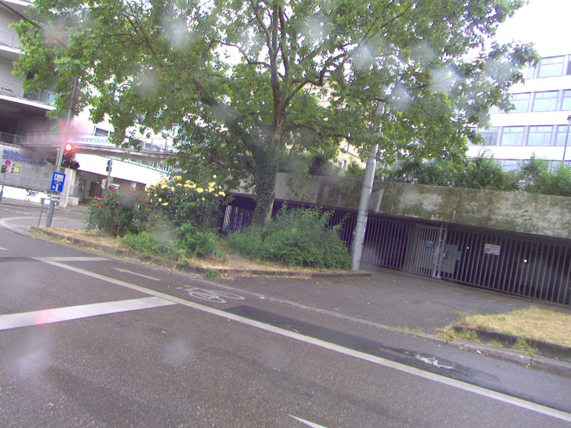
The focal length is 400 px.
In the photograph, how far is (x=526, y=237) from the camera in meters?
18.0

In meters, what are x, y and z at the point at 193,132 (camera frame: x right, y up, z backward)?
(-4.50, 3.86, -19.44)

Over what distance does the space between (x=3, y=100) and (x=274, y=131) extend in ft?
105

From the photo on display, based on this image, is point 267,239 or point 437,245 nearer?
point 267,239

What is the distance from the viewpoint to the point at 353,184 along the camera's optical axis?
69.2 feet

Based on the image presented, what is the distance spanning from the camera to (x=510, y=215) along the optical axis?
16711mm

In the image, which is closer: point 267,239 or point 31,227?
point 267,239

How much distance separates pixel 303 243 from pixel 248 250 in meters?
1.83

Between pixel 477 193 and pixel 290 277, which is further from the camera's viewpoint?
pixel 477 193

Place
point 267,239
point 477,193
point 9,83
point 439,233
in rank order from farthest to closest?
point 9,83, point 439,233, point 477,193, point 267,239

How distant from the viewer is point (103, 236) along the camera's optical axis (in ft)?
43.9

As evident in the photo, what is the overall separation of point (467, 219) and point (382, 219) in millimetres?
7276

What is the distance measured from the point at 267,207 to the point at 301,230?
6.54ft

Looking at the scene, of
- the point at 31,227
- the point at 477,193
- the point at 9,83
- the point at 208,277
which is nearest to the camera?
the point at 208,277

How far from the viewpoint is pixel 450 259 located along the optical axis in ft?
61.8

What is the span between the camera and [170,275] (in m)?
8.95

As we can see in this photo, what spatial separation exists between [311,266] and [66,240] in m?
7.84

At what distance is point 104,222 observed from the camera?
43.0 ft

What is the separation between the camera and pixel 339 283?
12438 mm

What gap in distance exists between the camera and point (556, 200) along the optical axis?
52.5 feet

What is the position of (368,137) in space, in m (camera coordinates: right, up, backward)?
(2.10, 1.88, -10.41)

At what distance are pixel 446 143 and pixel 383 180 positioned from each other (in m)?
9.89

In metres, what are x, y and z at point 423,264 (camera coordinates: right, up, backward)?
(6.56, -2.31, -19.58)
